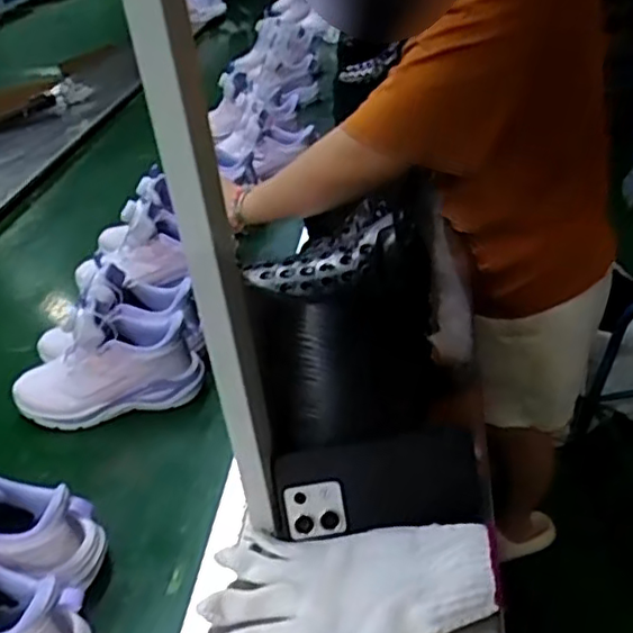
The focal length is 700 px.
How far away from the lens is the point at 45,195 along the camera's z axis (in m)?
1.365

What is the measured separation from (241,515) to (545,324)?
0.576 m

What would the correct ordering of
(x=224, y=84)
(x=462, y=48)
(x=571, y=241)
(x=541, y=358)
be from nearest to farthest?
(x=462, y=48) → (x=571, y=241) → (x=541, y=358) → (x=224, y=84)

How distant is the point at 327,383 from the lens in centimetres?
56.4

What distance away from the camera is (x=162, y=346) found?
29.06 inches

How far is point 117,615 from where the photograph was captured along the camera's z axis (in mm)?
553

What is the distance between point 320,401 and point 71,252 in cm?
88.2

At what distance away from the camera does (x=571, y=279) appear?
95.1 centimetres

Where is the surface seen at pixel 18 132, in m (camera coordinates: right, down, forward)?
(-0.707, -0.436, 1.671)

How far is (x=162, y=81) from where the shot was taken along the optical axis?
37.2 cm

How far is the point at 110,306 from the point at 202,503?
0.819ft

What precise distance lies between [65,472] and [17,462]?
60 mm

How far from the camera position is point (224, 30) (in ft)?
9.052

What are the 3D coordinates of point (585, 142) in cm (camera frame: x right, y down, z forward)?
(31.8, -20.6, 84.8)

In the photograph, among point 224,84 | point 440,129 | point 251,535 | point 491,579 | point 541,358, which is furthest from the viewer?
point 224,84

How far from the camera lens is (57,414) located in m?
0.752

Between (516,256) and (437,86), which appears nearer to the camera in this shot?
(437,86)

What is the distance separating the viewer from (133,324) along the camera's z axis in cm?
77.9

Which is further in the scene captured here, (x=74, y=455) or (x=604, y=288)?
(x=604, y=288)

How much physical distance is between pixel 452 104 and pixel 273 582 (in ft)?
1.733

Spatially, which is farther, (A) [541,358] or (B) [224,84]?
(B) [224,84]

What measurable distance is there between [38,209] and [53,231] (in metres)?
0.067

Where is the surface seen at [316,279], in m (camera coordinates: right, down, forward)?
(0.000, -0.029, 0.549)
